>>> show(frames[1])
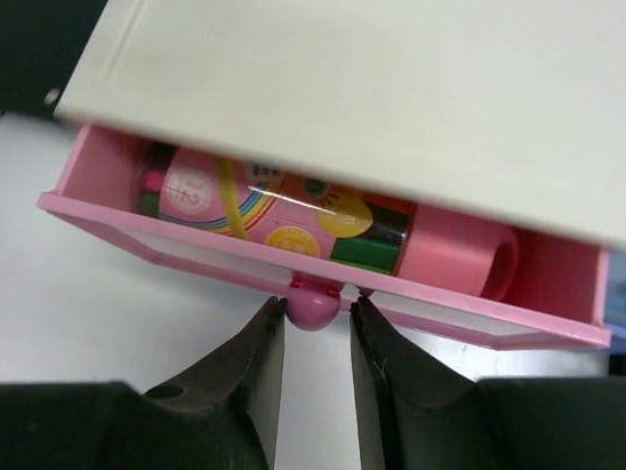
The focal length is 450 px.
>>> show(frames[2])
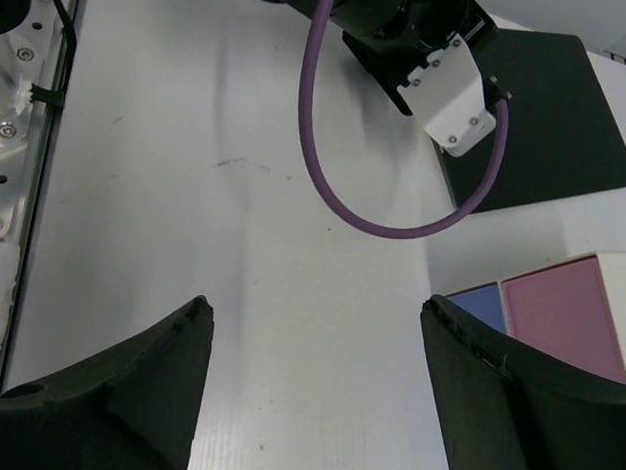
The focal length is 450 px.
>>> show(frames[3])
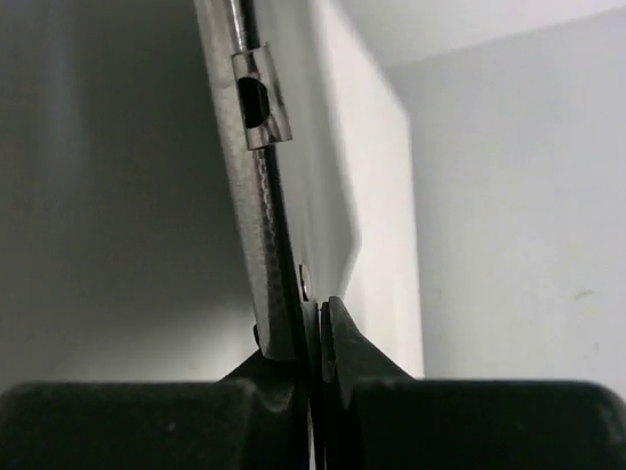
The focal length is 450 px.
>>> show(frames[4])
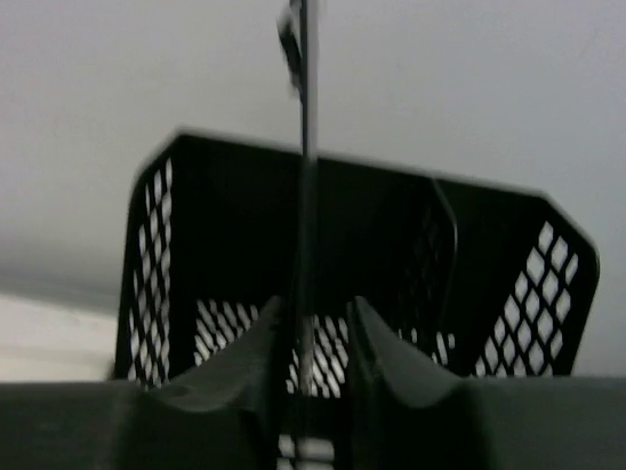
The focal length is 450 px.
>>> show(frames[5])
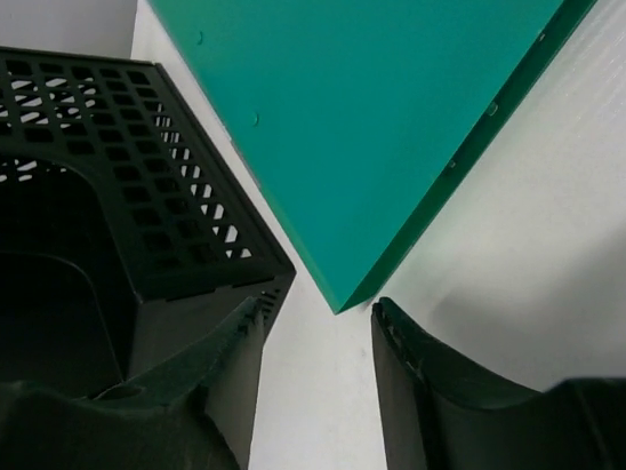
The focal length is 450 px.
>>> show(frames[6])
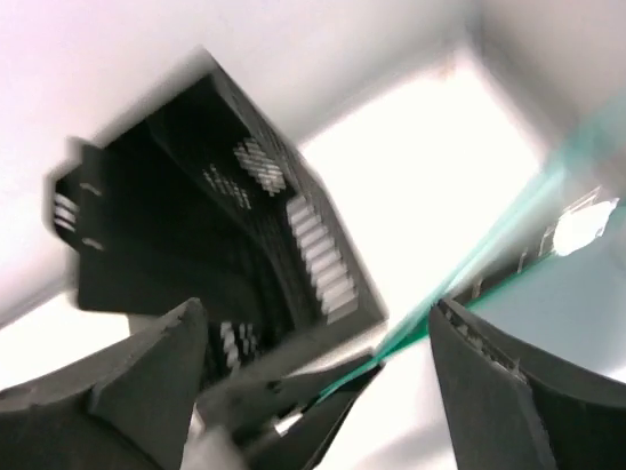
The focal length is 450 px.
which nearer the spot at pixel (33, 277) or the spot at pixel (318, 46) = The spot at pixel (318, 46).
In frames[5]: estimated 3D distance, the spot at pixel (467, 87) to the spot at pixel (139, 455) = 0.135 m.
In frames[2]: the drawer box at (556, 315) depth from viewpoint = 0.272 m.
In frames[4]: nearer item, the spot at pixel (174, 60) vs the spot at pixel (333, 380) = The spot at pixel (333, 380).
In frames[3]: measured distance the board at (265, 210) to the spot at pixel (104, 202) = 0.095 m.
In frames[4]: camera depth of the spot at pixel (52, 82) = 0.466 m.
